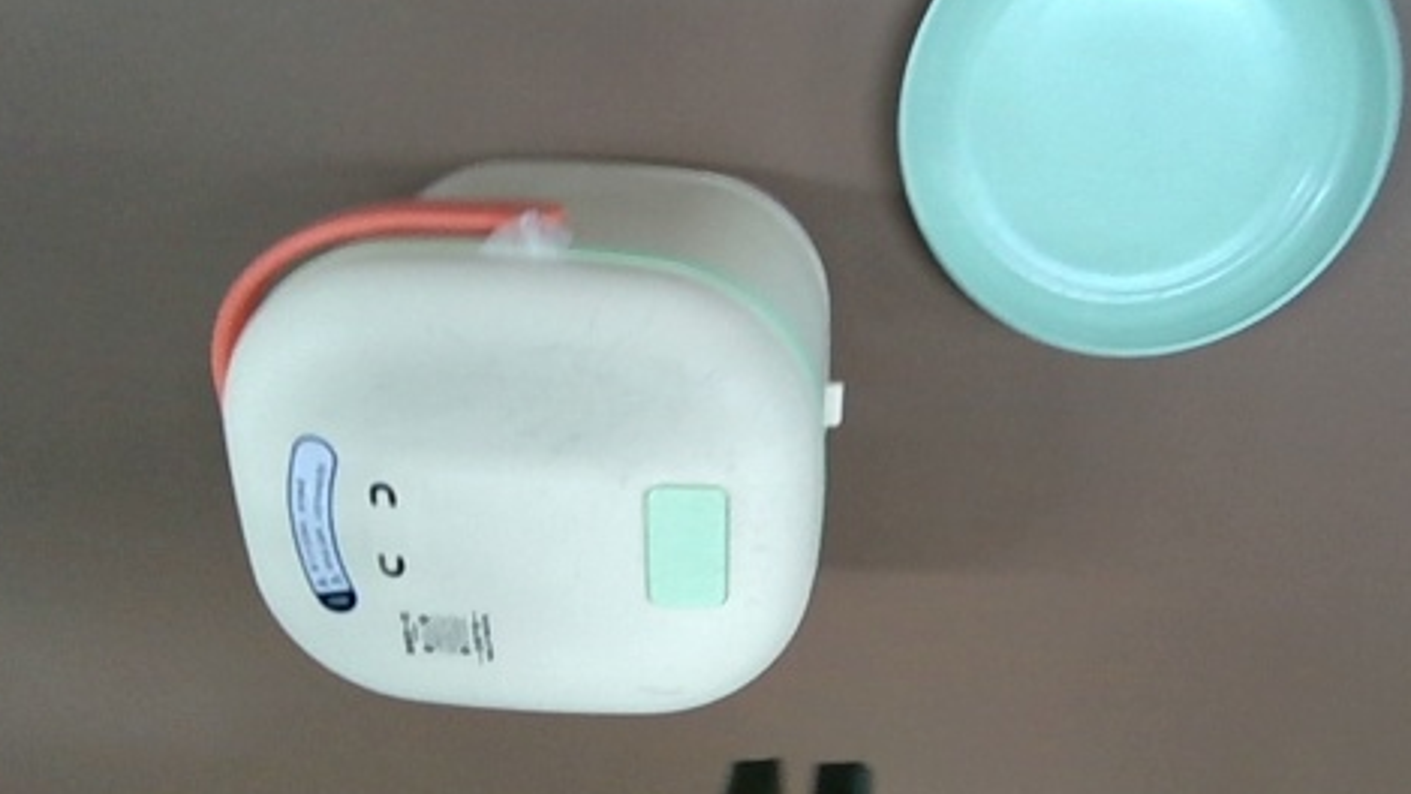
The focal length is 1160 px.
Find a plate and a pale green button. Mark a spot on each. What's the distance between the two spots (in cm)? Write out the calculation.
Plate: at (1153, 79), depth ≈ 47.4 cm
Pale green button: at (684, 515), depth ≈ 35.8 cm
Gap in the image plane ≈ 24.0 cm
Depth gap = 47.4 − 35.8 = 11.6 cm
Total distance = √(gap in the image plane² + depth gap²) = √(24.0² + 11.6²) = 26.7 cm
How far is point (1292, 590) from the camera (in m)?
0.583
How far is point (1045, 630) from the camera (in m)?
0.595
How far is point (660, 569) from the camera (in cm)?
36.6
